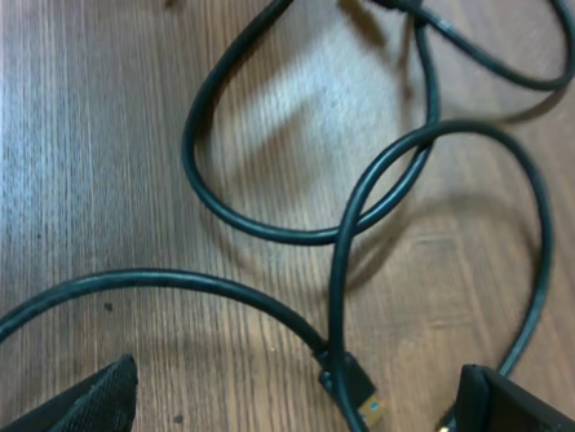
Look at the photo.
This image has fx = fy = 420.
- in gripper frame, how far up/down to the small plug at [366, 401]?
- Down 5.3 cm.
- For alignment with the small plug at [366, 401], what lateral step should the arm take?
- Right 2.4 cm.
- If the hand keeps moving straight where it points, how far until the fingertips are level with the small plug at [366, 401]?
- 4.6 cm.
